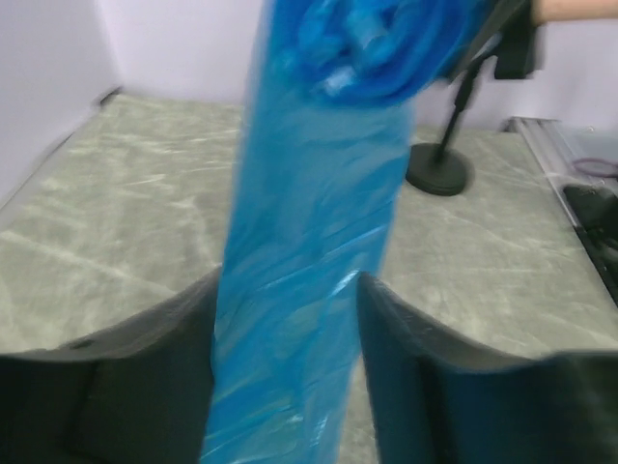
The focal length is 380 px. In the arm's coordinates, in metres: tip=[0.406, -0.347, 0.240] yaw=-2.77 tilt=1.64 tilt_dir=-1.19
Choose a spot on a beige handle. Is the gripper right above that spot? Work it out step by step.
Beige handle: at (544, 14)
Going straight down, the gripper lands at: (289, 440)
Error right in the image ≈ 0.234 m
Error up in the image ≈ 0.325 m
Image right, in the arm's axes = (cos(yaw), sin(yaw)) = (cos(-2.77), sin(-2.77)) = (-0.932, -0.363)
Image up, in the arm's axes = (-sin(yaw), cos(yaw)) = (0.363, -0.932)
Move = error right · image right + error up · image up = 0.234 · (-0.932, -0.363) + 0.325 · (0.363, -0.932) = (-0.100, -0.388) m
Target = tip + move = (0.406, -0.347) + (-0.100, -0.388) = (0.306, -0.735) m
Distance to move = √((-0.100)² + (-0.388)²) = 0.401 m
Lined up (within 0.02 m)? 0.401 ≥ 0.02, so no
